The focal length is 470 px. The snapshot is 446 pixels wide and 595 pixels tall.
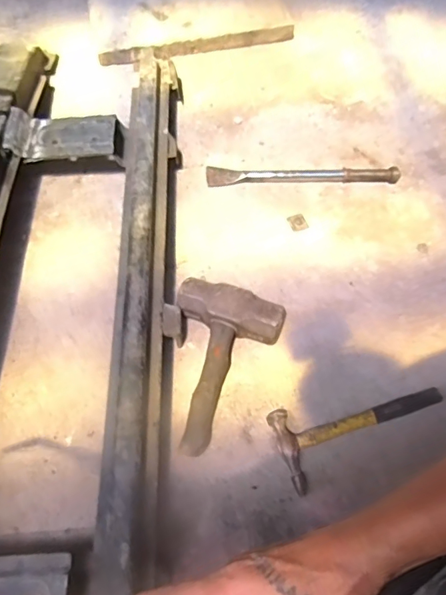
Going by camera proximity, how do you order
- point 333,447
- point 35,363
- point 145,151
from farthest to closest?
point 145,151 → point 35,363 → point 333,447

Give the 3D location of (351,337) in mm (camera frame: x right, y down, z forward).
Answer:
(199, 61, 713)

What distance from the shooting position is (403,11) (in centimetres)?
114.6

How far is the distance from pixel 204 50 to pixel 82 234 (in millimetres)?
548

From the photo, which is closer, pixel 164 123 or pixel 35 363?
pixel 35 363

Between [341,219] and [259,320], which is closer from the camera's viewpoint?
[259,320]

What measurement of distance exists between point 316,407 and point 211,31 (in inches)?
33.74

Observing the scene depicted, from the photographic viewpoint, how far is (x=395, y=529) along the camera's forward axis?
280mm

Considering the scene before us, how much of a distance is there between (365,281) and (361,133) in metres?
0.352

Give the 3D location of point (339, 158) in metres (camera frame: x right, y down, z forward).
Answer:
(0.222, -0.265, 0.902)

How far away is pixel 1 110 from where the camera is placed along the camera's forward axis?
2.667 feet

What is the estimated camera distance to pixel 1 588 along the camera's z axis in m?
0.477

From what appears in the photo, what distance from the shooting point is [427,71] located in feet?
3.557

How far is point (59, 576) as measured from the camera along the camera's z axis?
47.5 cm

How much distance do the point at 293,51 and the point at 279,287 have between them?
619 mm

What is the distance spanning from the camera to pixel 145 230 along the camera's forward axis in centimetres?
70.6

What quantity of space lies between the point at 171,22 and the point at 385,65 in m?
0.483

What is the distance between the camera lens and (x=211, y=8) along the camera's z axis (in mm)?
1070

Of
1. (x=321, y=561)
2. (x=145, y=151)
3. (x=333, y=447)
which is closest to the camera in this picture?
(x=321, y=561)

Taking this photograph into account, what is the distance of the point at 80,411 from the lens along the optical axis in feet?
2.146

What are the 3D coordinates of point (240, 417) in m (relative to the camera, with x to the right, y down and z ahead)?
(0.025, 0.169, 0.648)

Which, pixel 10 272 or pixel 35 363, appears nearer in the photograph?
pixel 35 363

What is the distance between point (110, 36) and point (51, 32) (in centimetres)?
15.0
